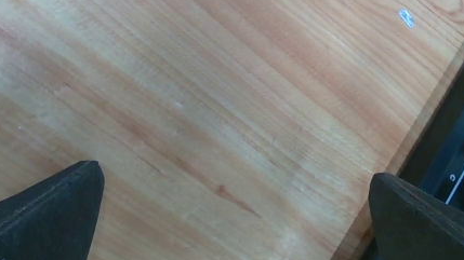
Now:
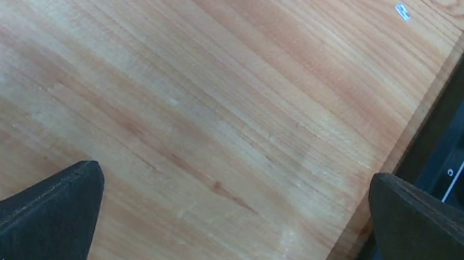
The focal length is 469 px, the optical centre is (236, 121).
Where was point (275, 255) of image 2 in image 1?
[277, 258]
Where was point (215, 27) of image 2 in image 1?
[221, 31]
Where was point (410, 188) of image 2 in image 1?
on the gripper
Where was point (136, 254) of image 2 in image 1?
[140, 256]
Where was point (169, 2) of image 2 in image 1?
[175, 6]
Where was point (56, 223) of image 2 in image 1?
on the gripper
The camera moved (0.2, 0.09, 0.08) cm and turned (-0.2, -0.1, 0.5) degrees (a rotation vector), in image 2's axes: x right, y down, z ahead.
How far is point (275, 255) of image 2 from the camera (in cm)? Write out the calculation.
In image 1: (277, 258)
Lens distortion: small
With the camera's turn undone = (277, 258) rotated by (0.2, 0.1, -0.5) degrees = (279, 256)
Shift in x = 279 - 275 = 4 px, too small to triangulate
Depth ≈ 17.8 cm
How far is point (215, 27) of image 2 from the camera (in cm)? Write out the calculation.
In image 1: (221, 31)
Lens distortion: small
With the camera's turn undone = (221, 31) rotated by (0.2, 0.1, -0.5) degrees = (221, 29)
Shift in x = 221 - 215 = 6 px, too small to triangulate
Depth ≈ 16.7 cm
